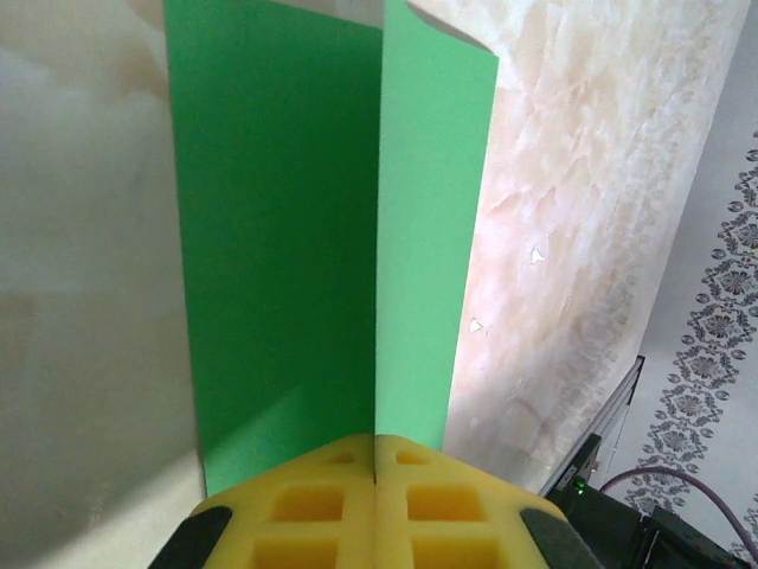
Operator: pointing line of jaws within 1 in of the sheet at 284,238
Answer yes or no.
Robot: No.
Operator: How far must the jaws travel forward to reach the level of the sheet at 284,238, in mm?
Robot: 17 mm.
